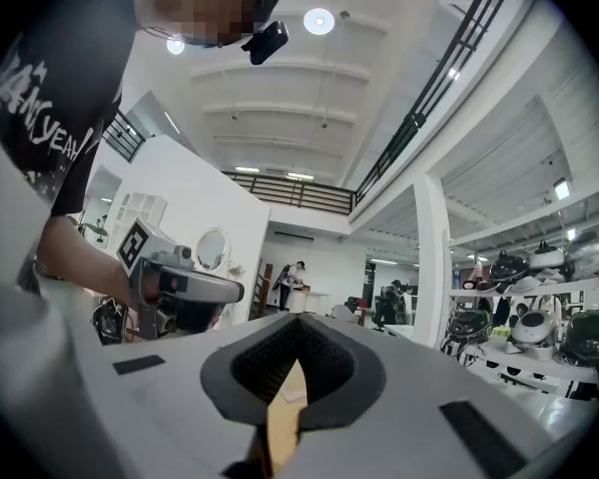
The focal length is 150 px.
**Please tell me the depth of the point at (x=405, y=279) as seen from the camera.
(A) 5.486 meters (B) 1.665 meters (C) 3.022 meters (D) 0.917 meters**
(A)

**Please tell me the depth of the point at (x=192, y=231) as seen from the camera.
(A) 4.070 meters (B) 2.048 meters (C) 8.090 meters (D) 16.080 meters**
(B)

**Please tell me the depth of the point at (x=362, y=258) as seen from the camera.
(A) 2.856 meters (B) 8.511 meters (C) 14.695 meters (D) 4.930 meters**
(D)

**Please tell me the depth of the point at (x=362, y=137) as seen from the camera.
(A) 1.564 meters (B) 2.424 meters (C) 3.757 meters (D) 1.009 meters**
(C)

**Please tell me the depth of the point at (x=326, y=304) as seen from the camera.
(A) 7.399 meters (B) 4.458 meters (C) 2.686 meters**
(B)

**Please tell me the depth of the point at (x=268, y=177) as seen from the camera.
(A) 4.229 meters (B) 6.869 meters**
(A)

